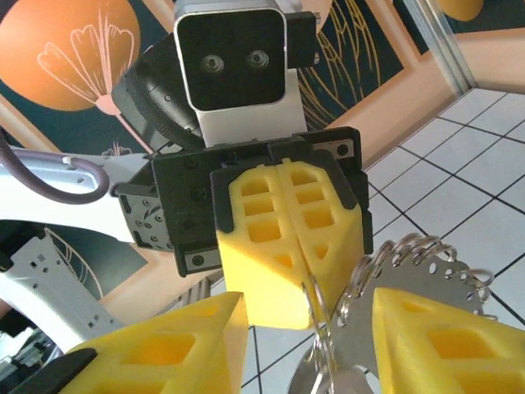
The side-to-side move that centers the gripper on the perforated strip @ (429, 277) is 0.037 meters right.
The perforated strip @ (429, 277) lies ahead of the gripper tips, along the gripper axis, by 0.020 meters.
